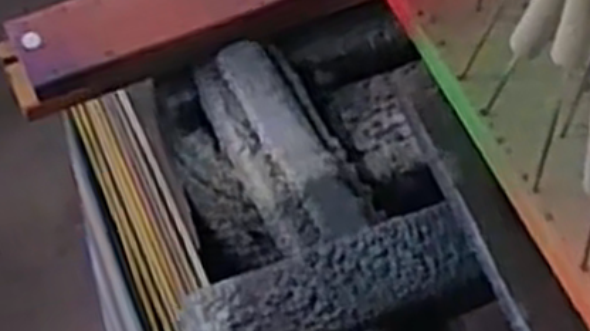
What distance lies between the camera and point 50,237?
6.086ft

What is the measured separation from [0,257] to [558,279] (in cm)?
135.7

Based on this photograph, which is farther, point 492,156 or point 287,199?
point 287,199

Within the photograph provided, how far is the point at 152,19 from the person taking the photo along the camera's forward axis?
38.62 inches

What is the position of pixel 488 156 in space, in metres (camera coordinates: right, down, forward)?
(0.124, -0.005, 0.717)

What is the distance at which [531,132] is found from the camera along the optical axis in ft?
2.33

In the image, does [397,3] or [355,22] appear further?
[355,22]

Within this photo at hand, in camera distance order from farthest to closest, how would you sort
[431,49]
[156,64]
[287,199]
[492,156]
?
[156,64] → [287,199] → [431,49] → [492,156]

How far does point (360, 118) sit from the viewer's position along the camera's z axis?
0.99 metres

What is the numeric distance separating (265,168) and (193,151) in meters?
0.11

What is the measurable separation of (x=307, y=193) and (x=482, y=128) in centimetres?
17.8

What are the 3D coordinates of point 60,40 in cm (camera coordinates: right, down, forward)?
(-20.3, -10.8, 97.9)

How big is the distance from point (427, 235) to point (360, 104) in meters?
0.26

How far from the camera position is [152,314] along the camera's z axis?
100.5cm

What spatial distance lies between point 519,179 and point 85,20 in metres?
0.45

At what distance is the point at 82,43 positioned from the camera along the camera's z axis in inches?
38.13

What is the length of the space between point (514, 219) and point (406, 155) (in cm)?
27.6

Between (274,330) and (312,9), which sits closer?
(274,330)

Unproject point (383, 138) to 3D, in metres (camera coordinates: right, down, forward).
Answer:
(0.077, -0.023, 0.975)

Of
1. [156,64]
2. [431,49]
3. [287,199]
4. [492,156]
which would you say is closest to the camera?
[492,156]

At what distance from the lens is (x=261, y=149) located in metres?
0.89

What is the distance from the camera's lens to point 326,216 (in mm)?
866

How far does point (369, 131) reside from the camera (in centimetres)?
98.0
